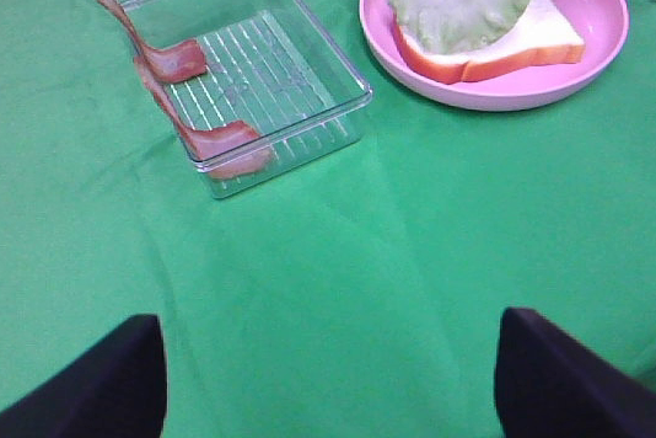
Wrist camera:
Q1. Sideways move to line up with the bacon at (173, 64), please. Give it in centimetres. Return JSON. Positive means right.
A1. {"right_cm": -12.2}

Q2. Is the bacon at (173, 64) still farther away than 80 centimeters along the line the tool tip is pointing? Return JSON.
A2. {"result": false}

